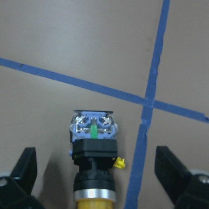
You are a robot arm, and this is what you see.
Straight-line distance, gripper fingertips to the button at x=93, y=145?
roughly 13mm
